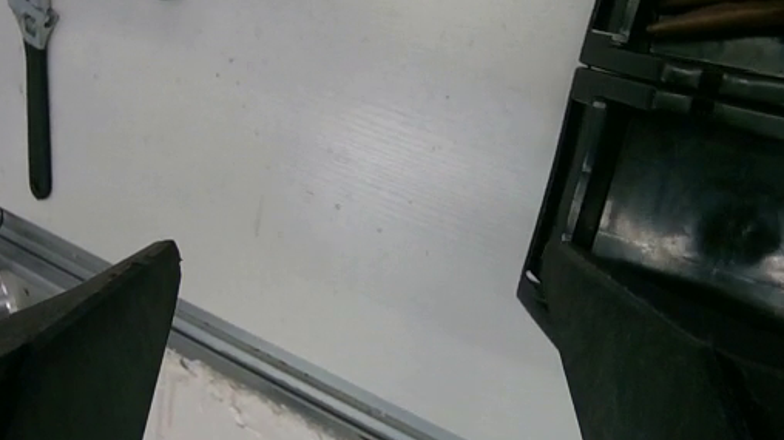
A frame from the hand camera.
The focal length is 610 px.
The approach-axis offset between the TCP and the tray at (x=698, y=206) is 3.6 inches.
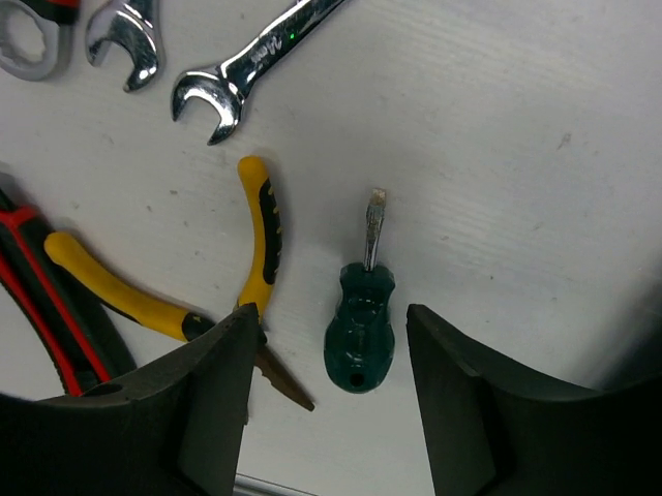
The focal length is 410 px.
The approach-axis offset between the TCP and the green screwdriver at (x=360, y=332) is 0.4 inches.
